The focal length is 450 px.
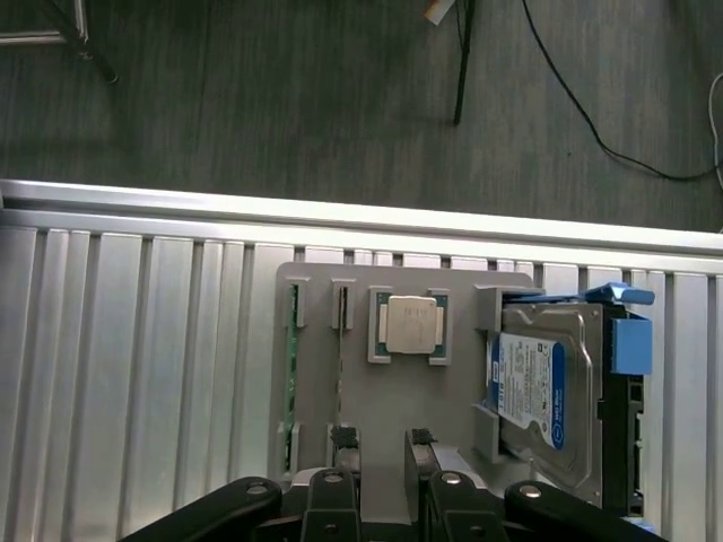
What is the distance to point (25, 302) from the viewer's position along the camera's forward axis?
13.21 inches

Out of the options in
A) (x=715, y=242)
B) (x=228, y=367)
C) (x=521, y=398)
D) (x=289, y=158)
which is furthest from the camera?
(x=289, y=158)

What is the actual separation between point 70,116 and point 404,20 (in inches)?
37.49

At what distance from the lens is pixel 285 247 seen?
14.04 inches

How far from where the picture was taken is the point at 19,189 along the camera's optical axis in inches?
13.39

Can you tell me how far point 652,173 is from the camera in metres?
1.325

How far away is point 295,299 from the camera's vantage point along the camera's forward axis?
1.075 ft

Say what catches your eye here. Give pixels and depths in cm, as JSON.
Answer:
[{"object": "blue hard drive", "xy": [532, 384], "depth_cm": 27.3}, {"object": "ram", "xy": [293, 373], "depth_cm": 33.3}, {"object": "grey tray", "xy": [390, 401], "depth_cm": 34.7}, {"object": "worktop", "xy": [136, 373], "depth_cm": 34.0}]

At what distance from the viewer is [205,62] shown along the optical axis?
1203mm

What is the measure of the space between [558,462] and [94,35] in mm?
1454

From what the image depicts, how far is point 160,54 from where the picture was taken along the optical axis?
1192 mm

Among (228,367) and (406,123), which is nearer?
(228,367)

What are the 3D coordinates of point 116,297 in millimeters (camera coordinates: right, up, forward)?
(-189, -17, 342)

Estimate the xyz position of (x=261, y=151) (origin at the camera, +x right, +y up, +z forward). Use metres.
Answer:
(-0.267, 0.336, 1.199)

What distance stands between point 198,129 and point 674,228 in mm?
1405

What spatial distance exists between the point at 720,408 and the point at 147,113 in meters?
1.305

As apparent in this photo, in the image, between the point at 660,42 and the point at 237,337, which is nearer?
the point at 237,337

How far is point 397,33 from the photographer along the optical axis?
1.268 metres
